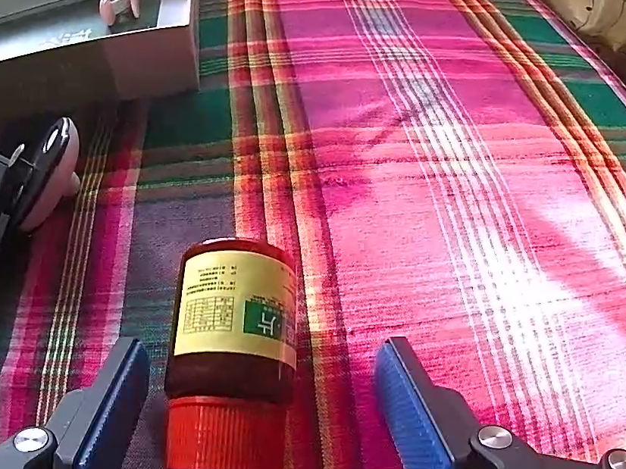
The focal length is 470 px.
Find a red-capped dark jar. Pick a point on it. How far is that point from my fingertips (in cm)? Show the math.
Where the fingertips would meet: pixel (261, 357), depth ~ 12.9 cm
Red-capped dark jar: pixel (229, 382), depth ~ 9.8 cm
Forward = object depth - fingertip depth = 9.8 - 12.9 = -3.1 cm
Right of the fingertips ~ -0.7 cm
Down from the fingertips ~ -0.3 cm
Distance = sqrt(forward**2 + right**2 + down**2) = sqrt((-3.1)**2 + (-0.7)**2 + (-0.3)**2) = 3.2 cm
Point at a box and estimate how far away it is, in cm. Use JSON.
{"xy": [26, 33], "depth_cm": 26.3}
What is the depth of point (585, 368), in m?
0.114
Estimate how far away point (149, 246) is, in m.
0.155
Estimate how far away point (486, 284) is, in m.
0.136
